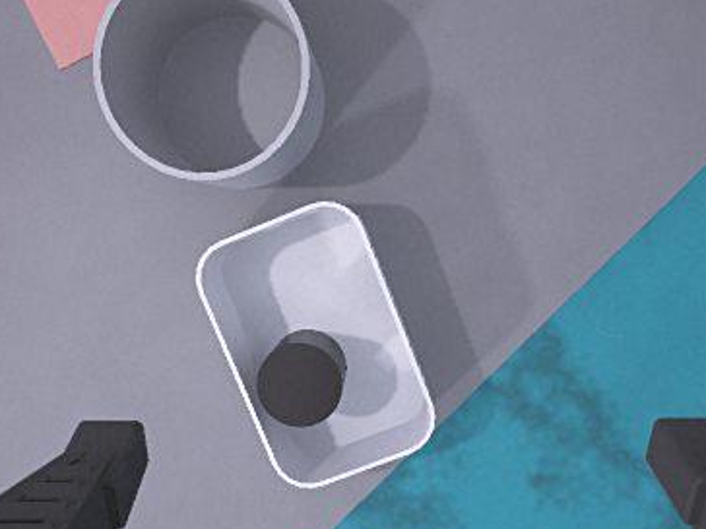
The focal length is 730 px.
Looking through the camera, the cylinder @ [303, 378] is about 347 mm away.
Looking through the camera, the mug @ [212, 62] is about 383 mm away.
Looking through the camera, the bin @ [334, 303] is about 389 mm away.
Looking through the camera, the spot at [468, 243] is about 387 mm away.
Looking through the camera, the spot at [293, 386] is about 348 mm away.
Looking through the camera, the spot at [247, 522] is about 401 mm away.
